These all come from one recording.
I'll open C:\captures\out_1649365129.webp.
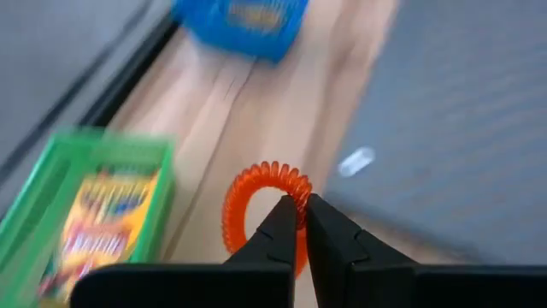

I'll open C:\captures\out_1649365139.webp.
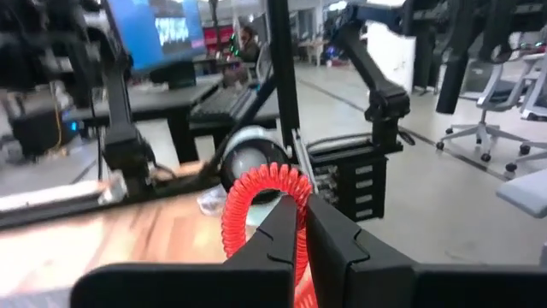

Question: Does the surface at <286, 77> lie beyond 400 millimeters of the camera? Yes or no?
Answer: yes

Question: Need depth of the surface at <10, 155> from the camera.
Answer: about 3810 millimeters

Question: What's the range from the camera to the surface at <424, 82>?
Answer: about 3947 millimeters

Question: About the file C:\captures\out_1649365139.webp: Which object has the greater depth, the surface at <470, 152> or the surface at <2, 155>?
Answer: the surface at <2, 155>

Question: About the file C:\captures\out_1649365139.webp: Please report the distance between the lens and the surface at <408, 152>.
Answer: about 2356 millimeters

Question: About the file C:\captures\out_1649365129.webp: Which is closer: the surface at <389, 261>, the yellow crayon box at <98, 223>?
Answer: the surface at <389, 261>

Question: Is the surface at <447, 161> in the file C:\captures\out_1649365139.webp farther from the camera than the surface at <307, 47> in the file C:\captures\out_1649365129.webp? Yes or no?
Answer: yes

